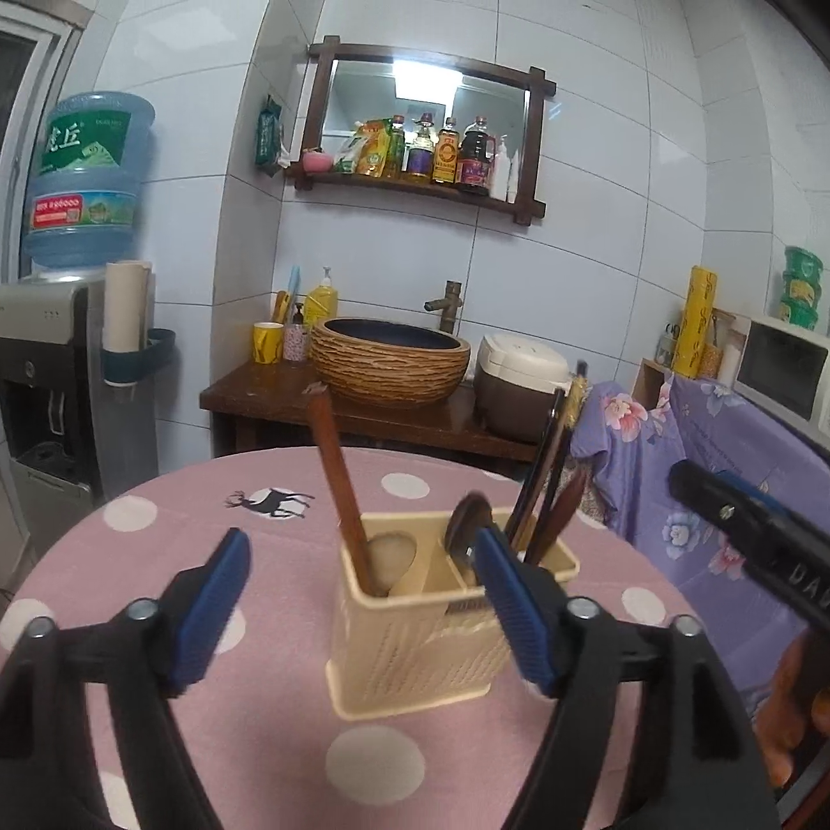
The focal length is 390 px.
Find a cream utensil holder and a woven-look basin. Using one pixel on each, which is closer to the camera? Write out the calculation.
Cream utensil holder: at (427, 645), depth ≈ 19.8 cm
Woven-look basin: at (390, 361), depth ≈ 77.5 cm
Comparison: 19.8 < 77.5
Closer to the camera: cream utensil holder
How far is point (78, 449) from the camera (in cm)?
65.2
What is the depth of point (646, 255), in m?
0.969
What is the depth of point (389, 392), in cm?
81.7
